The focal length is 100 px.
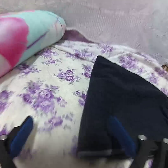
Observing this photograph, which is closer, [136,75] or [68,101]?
[68,101]

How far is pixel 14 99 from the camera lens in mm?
128

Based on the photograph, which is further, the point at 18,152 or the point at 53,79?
the point at 53,79

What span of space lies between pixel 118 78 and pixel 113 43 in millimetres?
215

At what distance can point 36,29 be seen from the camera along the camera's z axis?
20.2 cm

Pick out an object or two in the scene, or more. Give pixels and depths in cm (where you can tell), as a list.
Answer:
- pants (123, 96)
- bare floral bedsheet (44, 87): 17.7 cm

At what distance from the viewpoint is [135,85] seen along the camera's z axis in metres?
0.202

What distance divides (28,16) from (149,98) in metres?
0.370

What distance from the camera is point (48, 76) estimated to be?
204mm

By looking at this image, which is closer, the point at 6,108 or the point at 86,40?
the point at 6,108

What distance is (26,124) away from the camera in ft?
0.272

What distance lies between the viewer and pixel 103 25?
337 millimetres

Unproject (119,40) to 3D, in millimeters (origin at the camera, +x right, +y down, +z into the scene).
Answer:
(146, -173, 347)

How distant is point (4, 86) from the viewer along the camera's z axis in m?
0.134

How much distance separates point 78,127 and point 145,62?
1.050 feet

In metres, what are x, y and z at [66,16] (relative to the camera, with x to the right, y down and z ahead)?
(-0.065, -0.285, 0.335)

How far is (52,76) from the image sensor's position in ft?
0.687

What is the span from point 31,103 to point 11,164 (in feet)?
0.378
